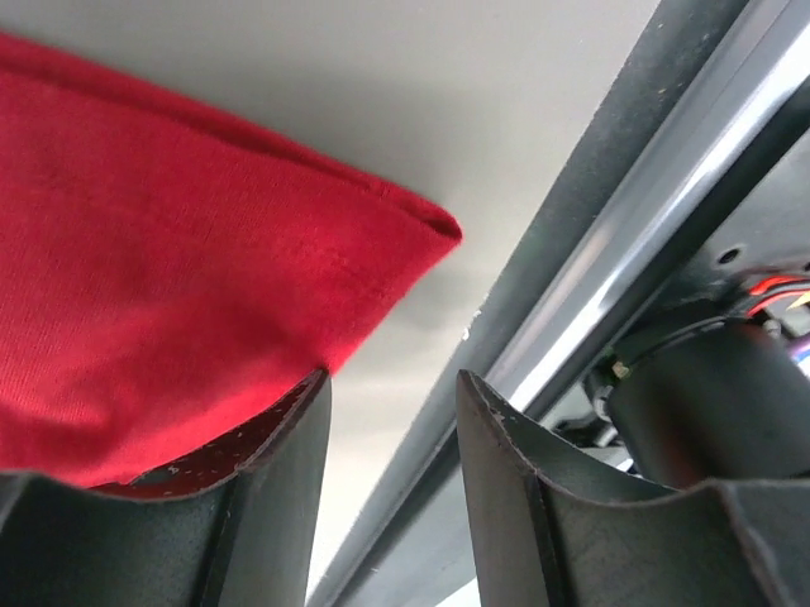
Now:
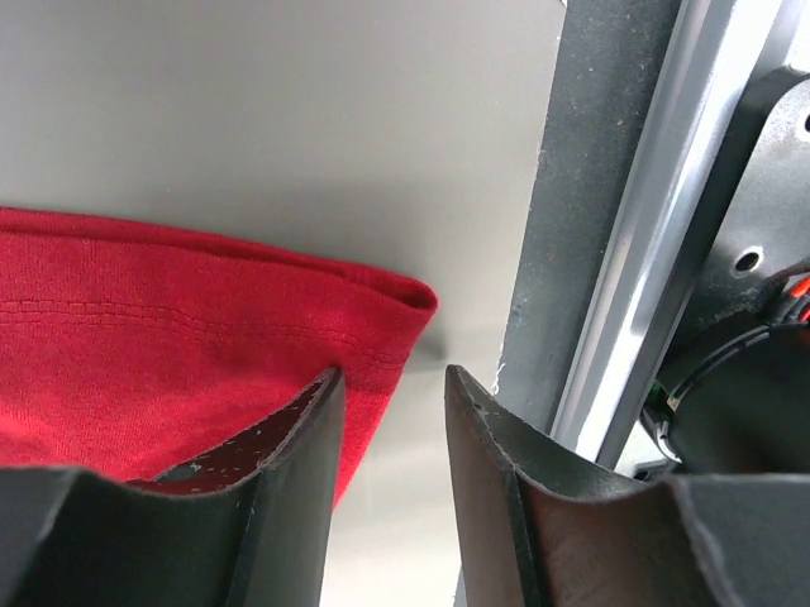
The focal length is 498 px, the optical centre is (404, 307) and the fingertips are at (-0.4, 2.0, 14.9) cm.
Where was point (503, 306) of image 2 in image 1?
[501, 256]
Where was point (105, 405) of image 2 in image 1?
[43, 302]
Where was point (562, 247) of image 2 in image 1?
[562, 205]
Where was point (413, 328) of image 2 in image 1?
[427, 260]
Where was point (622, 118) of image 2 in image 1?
[665, 86]
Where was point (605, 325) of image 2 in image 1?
[575, 289]
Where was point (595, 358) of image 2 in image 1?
[554, 318]
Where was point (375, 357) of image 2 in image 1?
[377, 289]
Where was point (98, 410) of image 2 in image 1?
[33, 306]
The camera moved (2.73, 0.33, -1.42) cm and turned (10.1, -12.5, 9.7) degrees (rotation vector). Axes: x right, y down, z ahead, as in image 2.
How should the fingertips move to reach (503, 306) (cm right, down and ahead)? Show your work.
Same point in image 1: (501, 256)
Lens distortion: small
With the camera's turn undone = (501, 256) rotated by (-10.1, 12.5, -9.7) degrees = (616, 317)
Shift in x = 616 - 503 = 113 px
Pixels from centre = 616 - 404 = 212 px
Depth = (focal length * move right - pixels from centre * move ahead) / shift = (498 * 2.73 - 212 * (-1.42)) / 113 = (1359.54 - (-301.04)) / 113 = 1660.58 / 113 = 14.7 cm
Right of the camera = (x - centre x) * depth / focal length = (503 - 404) * 14.7 / 498 = 2.9 cm
Down from the camera = (y - centre y) * depth / focal length = (306 - 307) * 14.7 / 498 = 0.0 cm
Offset = (right, down, depth) - fingertips = (2.9, 0.0, 14.7) - (-0.4, 2.0, 14.9) = (3.3, -2.0, -0.2) cm
Between the fingers? maybe
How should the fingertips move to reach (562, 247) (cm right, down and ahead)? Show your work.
Same point in image 1: (562, 205)
Lens distortion: small
With the camera's turn undone = (562, 205) rotated by (-10.1, 12.5, -9.7) degrees = (672, 252)
Shift in x = 672 - 562 = 110 px
Pixels from centre = 672 - 404 = 268 px
Depth = (focal length * move right - pixels from centre * move ahead) / shift = (498 * 2.73 - 268 * (-1.42)) / 110 = (1359.54 - (-380.56)) / 110 = 1740.1 / 110 = 15.8 cm
Right of the camera = (x - centre x) * depth / focal length = (562 - 404) * 15.8 / 498 = 5.0 cm
Down from the camera = (y - centre y) * depth / focal length = (247 - 307) * 15.8 / 498 = -1.9 cm
Offset = (right, down, depth) - fingertips = (5.0, -1.9, 15.8) - (-0.4, 2.0, 14.9) = (5.4, -3.9, 0.9) cm
Between the fingers? no
